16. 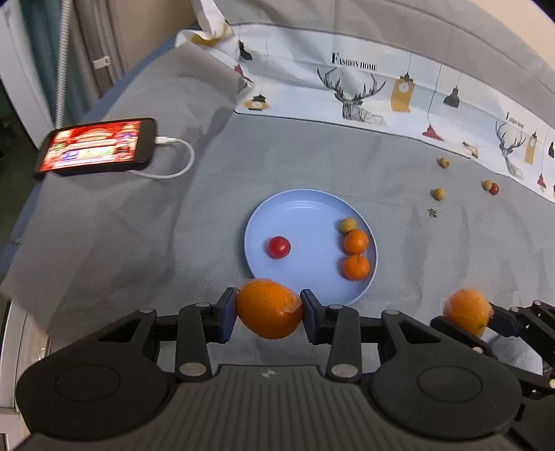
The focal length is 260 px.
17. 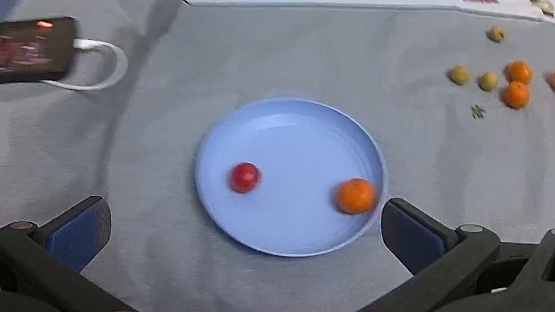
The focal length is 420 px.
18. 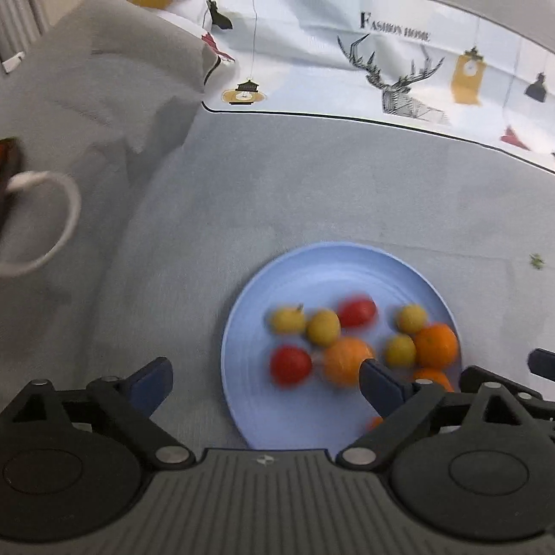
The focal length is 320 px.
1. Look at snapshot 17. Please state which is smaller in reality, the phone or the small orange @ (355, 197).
The small orange.
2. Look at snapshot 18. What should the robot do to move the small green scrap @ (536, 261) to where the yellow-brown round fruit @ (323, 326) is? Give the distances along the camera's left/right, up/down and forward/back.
Left 11.9 inches, down 2.5 inches, back 2.4 inches.
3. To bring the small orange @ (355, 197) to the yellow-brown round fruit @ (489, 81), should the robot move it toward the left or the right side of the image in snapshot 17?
Right.
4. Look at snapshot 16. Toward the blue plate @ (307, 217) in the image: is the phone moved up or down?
Down.
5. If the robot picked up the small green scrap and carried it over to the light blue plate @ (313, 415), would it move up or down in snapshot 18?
Down.
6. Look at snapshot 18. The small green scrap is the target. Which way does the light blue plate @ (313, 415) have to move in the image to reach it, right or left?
Right.
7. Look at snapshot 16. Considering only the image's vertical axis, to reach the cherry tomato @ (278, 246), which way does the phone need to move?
Down.
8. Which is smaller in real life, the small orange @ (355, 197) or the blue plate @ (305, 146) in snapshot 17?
The small orange.
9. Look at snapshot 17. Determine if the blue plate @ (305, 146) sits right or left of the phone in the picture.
Right.
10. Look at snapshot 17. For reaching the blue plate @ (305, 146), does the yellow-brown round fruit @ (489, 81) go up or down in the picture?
Down.
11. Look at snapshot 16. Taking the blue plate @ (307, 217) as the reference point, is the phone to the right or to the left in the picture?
Left.
